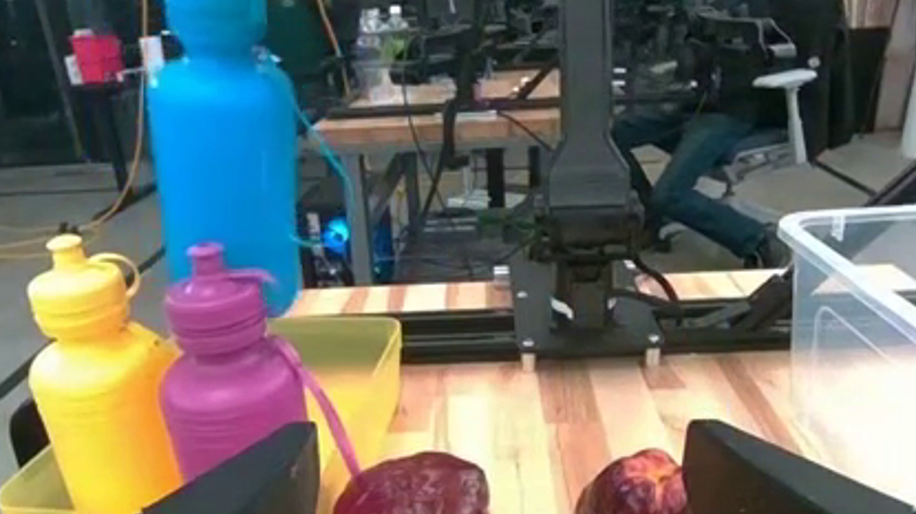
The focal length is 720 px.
Poking the purple plastic bottle at (235, 387) so it moves away from the image's vertical centre line: left or right side? right
Of the left or right border of the picture, which does the yellow plastic bottle at (102, 362) sit nearer to? left
If only the gripper can be moved, which way, left or right, should it go in the camera image to line up with the yellow plastic bottle at (102, 362)? left
